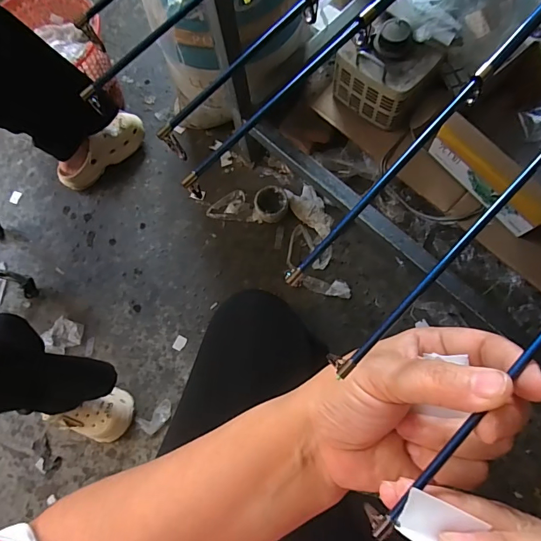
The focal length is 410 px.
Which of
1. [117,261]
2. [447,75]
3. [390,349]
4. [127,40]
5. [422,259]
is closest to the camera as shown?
[390,349]

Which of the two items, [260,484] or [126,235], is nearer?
[260,484]

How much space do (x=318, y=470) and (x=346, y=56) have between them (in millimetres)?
881

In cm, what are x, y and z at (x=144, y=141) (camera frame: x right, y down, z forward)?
(-34.9, -35.7, 113.4)

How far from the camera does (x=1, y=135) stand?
45.29 inches

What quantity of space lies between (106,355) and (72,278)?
0.731ft

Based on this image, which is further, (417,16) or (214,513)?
(417,16)

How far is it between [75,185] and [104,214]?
10.6cm

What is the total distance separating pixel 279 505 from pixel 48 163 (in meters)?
1.188

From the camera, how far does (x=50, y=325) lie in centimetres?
101.0

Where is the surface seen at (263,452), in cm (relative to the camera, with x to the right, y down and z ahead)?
(-0.4, 9.8, 21.9)

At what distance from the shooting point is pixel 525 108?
79.8 cm

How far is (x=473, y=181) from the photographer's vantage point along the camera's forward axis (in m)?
0.859

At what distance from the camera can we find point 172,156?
3.661 ft

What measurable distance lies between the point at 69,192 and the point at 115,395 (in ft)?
1.860

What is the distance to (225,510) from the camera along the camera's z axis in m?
0.218

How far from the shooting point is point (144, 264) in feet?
3.444

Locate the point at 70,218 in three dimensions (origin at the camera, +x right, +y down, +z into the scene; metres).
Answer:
(-0.533, -0.138, 1.087)

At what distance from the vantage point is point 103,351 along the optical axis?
99.0cm

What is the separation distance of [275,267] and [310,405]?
32.11 inches

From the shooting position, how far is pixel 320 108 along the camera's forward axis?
99.0 cm

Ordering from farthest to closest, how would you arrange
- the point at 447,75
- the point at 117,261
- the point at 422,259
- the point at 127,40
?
1. the point at 127,40
2. the point at 117,261
3. the point at 447,75
4. the point at 422,259

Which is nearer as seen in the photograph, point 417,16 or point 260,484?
point 260,484
